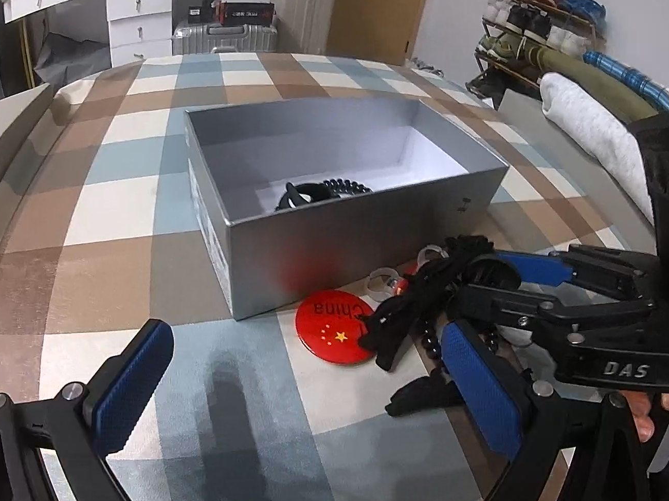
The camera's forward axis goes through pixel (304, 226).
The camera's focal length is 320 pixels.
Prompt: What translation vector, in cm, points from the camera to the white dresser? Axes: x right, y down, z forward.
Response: (-82.0, -107.9, 109.2)

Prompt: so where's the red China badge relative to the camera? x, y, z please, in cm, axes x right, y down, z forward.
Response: (1.5, 4.5, 14.4)

